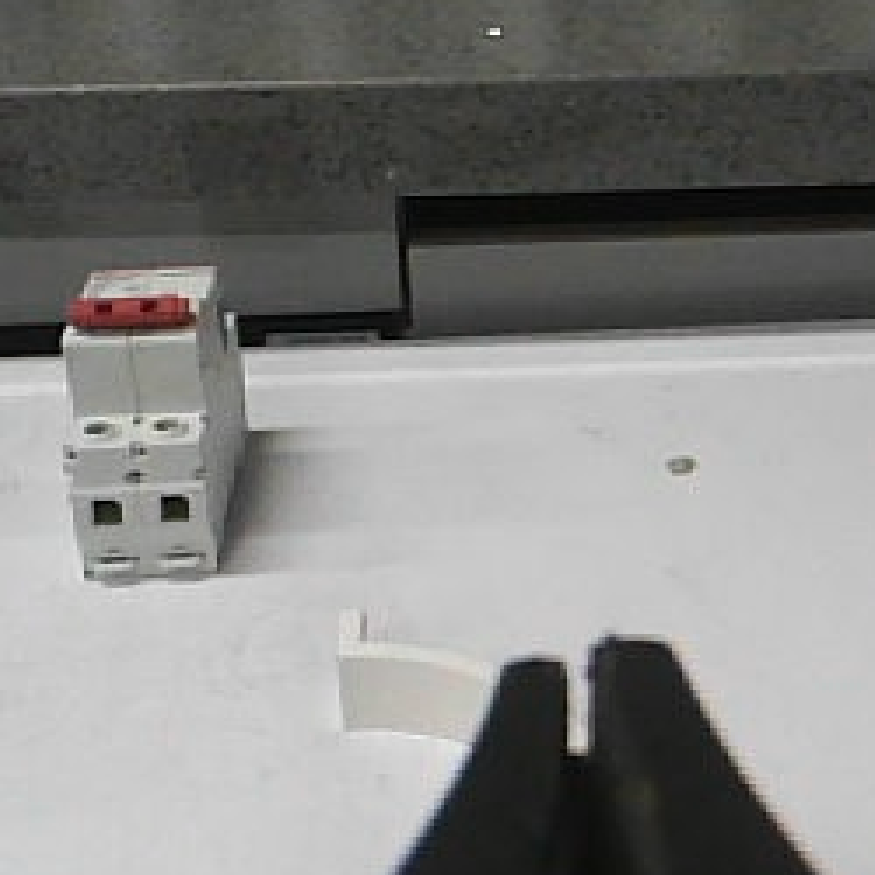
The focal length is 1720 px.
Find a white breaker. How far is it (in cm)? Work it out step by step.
Position in the image: (155, 372)
Endpoints: (149, 269), (160, 573)
Size in pixels = sqrt((160 - 149)^2 + (573 - 269)^2) = 304 px
Actual size ≈ 8.3 cm
Distance from the camera = focal length * actual size / size in pixels = 1720 * 8.3 / 304 = 47.0 cm
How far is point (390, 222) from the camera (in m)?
0.570
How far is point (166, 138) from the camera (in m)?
0.543
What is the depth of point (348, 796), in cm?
39.0
